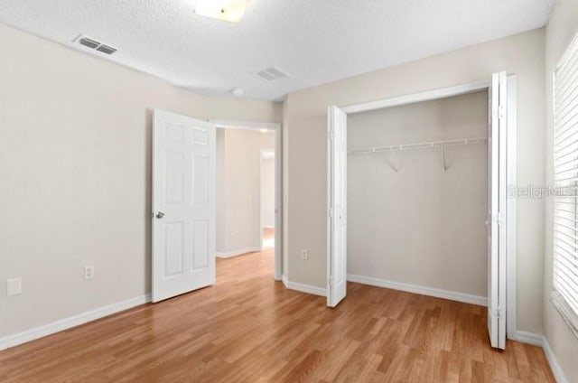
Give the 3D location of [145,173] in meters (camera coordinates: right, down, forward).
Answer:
(-1.60, -0.20, 3.31)

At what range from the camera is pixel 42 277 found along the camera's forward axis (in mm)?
2500

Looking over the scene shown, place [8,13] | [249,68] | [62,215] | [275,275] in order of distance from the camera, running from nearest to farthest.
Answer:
1. [8,13]
2. [62,215]
3. [249,68]
4. [275,275]

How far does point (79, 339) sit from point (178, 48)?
8.62 ft

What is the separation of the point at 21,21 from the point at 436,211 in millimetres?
4222

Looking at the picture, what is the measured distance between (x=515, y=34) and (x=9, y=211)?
14.2 feet

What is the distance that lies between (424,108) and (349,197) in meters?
1.43

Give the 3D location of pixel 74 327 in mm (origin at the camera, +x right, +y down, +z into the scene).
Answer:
(-1932, 1224, 2660)

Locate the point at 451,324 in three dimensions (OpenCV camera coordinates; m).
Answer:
(1.48, 1.21, 2.69)

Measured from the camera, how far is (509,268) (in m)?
2.40

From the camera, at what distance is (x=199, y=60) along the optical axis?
292cm

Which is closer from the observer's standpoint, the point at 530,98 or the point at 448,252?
the point at 530,98

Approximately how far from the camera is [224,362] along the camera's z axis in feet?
6.93

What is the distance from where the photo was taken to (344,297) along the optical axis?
3.38 m

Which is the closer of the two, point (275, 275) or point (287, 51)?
point (287, 51)

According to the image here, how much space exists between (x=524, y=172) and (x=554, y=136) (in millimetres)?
371

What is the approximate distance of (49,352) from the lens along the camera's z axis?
224 cm

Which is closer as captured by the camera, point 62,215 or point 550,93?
point 550,93

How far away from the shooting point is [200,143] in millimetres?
3717

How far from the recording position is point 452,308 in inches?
121

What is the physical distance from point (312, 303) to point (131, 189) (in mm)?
2314

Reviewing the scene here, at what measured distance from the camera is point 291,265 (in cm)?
379

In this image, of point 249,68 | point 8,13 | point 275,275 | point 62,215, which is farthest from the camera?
point 275,275
